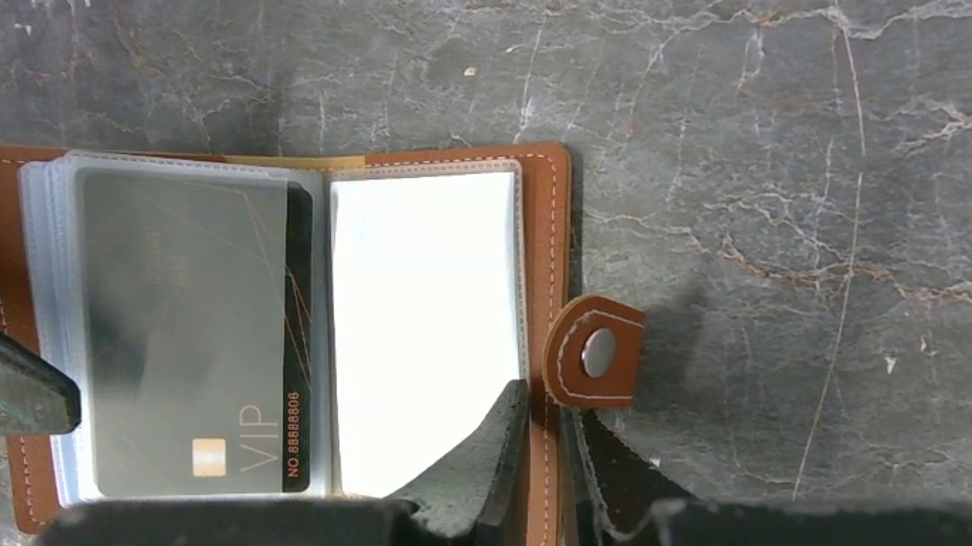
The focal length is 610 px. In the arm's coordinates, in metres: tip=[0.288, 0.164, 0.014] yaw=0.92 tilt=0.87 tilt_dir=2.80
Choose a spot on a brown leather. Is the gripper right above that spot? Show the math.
Brown leather: at (590, 314)
Going straight down, the gripper lands at: (555, 386)
Offset right in the picture ~ 0.014 m
Offset up in the picture ~ 0.020 m
Picture right, in the arm's axes = (cos(yaw), sin(yaw)) = (cos(0.92), sin(0.92)) = (0.606, 0.796)
Picture up, in the arm's axes = (-sin(yaw), cos(yaw)) = (-0.796, 0.606)
Move = offset right * picture right + offset up * picture up = 0.014 * (0.606, 0.796) + 0.020 * (-0.796, 0.606) = (-0.007, 0.023) m
New position = tip + move = (0.288, 0.164) + (-0.007, 0.023) = (0.281, 0.187) m
Distance to move = sqrt((-0.007)**2 + 0.023**2) = 0.024 m
Lined up (within 0.02 m)? 0.024 >= 0.02, so no
